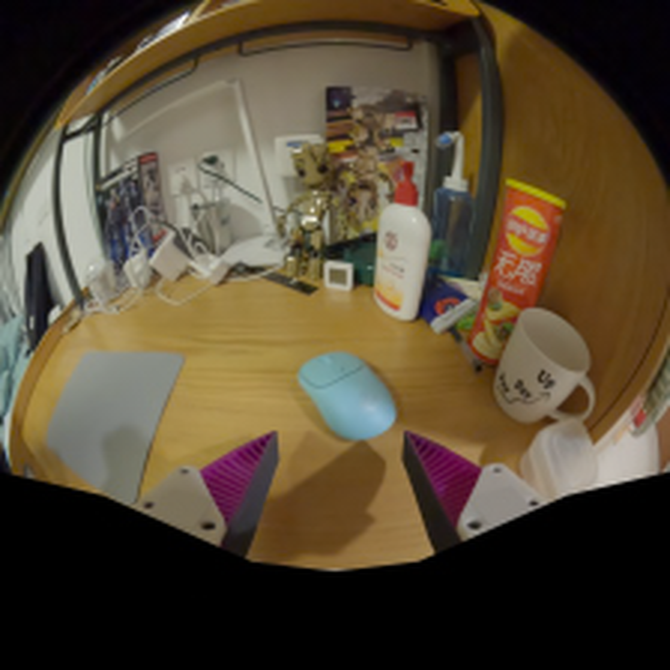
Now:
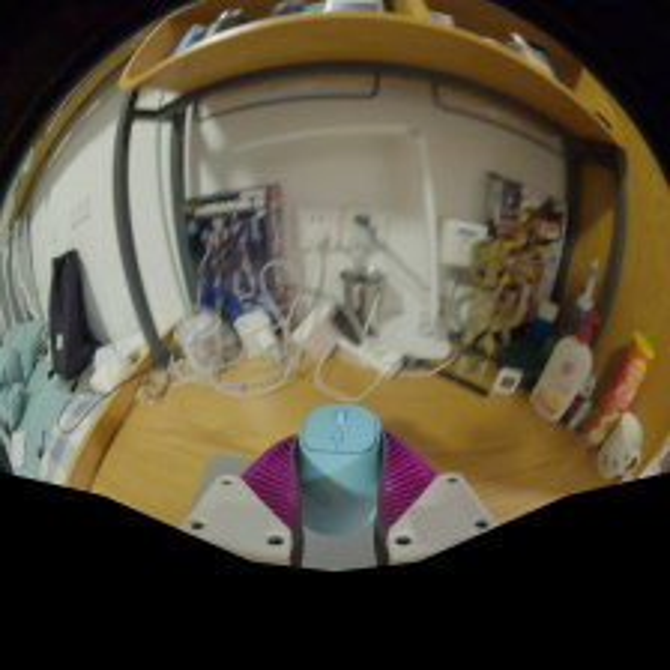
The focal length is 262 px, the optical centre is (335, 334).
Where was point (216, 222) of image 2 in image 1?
[112, 191]
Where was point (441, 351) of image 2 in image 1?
[277, 258]
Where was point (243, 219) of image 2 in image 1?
[126, 184]
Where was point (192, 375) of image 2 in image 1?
[96, 306]
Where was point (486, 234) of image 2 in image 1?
[318, 140]
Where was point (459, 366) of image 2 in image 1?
[288, 268]
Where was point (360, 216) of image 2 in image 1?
[207, 158]
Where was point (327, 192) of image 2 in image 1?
[186, 147]
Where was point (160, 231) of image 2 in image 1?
[89, 209]
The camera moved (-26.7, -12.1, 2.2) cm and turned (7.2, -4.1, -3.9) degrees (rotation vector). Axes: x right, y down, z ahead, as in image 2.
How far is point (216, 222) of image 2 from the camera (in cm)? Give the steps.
Match in image 1: (112, 191)
Lens distortion: too large to triangulate
Depth: about 42.1 cm
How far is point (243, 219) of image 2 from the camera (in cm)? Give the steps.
Match in image 1: (126, 184)
Lens distortion: too large to triangulate
Depth: about 41.7 cm
